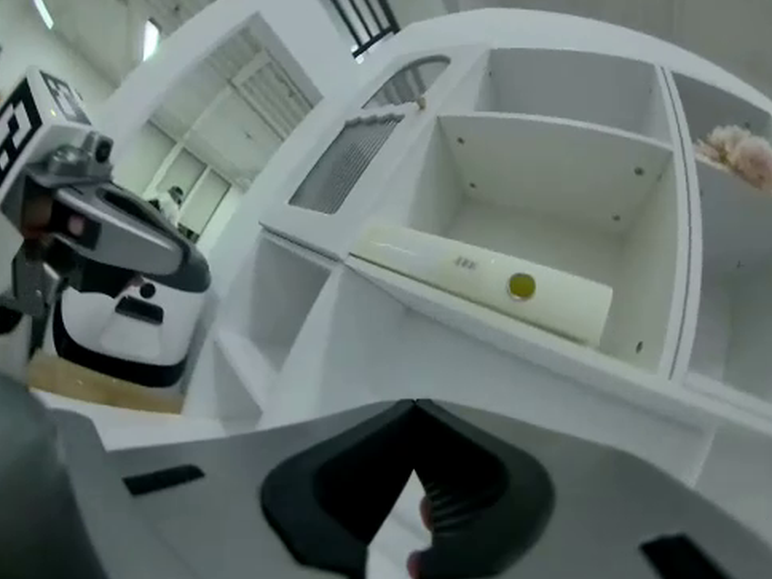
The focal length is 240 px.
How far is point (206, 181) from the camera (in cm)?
451.8
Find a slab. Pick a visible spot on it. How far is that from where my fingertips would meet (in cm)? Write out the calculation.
Where the fingertips would meet: pixel (396, 398), depth ≈ 10.7 cm
Slab: pixel (498, 281), depth ≈ 23.1 cm
Forward = object depth - fingertip depth = 23.1 - 10.7 = 12.4 cm
Right of the fingertips ≈ 9.3 cm
Down from the fingertips ≈ -5.7 cm
Distance = sqrt(forward^2 + right^2 + down^2) = sqrt(12.4^2 + 9.3^2 + (-5.7)^2) = 16.5 cm
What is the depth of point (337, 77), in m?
1.519
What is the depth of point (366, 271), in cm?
31.3
